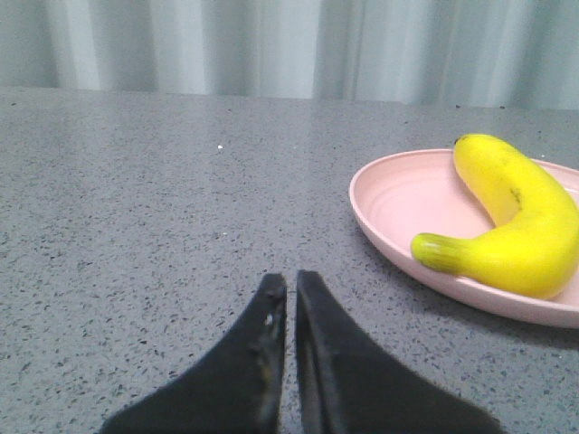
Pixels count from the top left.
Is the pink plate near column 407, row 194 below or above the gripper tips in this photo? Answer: Above.
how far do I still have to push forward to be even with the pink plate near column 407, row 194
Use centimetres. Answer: 22.1 cm.
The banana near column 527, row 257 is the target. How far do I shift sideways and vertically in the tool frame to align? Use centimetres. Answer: Right 11.2 cm, then down 2.7 cm.
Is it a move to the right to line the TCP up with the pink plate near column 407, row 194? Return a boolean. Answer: True
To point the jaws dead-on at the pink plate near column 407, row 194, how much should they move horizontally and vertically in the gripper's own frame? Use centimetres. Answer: Right 9.3 cm, then down 4.5 cm.
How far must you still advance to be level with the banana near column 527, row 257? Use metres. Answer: 0.087 m.
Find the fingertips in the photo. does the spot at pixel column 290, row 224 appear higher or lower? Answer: Higher.
